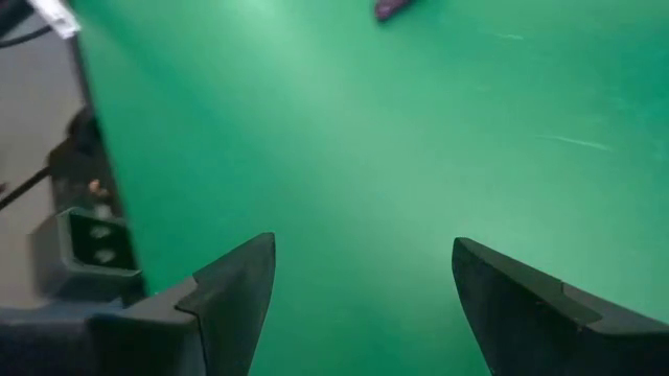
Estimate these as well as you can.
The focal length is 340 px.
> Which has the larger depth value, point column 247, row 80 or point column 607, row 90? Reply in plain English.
Depth comparison of point column 247, row 80 and point column 607, row 90: the farther is point column 247, row 80.
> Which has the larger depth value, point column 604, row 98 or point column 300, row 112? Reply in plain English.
Depth comparison of point column 604, row 98 and point column 300, row 112: the farther is point column 300, row 112.
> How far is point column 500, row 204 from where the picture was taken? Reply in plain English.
The photo places point column 500, row 204 at a depth of 160 mm.
